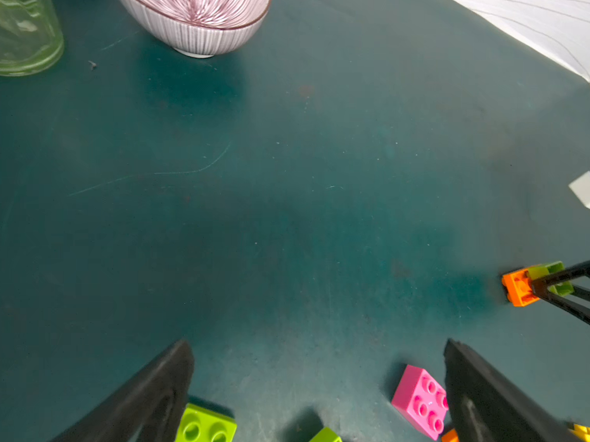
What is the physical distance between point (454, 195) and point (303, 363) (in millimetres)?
231

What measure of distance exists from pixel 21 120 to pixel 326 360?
0.802ft

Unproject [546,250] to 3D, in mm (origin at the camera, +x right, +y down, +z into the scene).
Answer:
(323, 35, 304)

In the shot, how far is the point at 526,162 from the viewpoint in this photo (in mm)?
345

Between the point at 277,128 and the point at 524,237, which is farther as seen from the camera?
the point at 524,237

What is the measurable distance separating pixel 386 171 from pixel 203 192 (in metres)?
0.17

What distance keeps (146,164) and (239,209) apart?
0.07 meters

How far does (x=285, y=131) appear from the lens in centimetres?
23.2

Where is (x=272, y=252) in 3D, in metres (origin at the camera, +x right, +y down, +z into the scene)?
(-0.016, 0.022, 0.199)

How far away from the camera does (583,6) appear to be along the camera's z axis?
0.40 meters

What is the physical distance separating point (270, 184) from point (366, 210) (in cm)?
9.0

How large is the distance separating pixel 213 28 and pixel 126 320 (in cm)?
17.9

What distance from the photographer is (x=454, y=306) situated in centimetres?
23.6

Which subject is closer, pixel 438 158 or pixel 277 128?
pixel 277 128

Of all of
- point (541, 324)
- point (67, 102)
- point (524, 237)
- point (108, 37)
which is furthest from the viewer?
point (524, 237)

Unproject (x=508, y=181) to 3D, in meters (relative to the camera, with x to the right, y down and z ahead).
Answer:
(0.285, -0.049, 0.318)

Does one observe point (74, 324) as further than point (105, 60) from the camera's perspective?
No

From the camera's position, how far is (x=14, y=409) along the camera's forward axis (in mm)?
142

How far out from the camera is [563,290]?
249mm

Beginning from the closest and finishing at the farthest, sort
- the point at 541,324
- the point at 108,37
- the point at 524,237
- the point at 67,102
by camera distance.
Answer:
the point at 67,102 < the point at 108,37 < the point at 541,324 < the point at 524,237

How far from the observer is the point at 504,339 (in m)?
0.24

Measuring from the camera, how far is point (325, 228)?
0.22 m

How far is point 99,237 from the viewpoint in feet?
0.56
